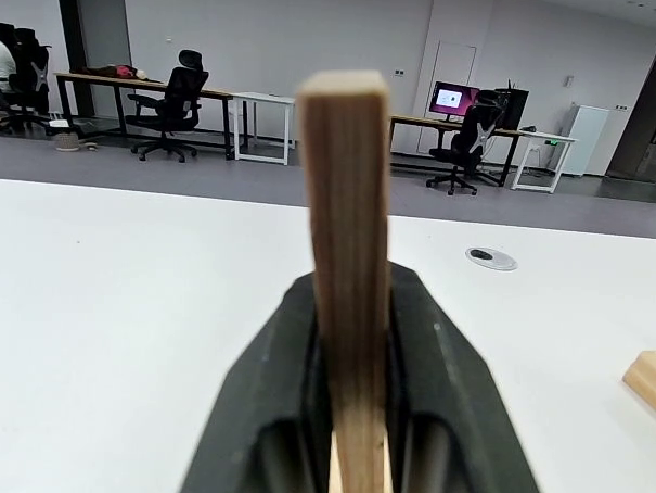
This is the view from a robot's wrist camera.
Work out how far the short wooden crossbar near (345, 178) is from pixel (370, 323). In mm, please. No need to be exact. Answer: 27 mm
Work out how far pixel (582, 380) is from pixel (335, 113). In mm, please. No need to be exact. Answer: 295 mm
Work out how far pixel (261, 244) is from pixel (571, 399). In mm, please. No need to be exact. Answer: 321 mm
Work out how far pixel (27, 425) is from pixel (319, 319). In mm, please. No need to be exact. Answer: 207 mm
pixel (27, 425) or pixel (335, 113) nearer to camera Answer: pixel (335, 113)
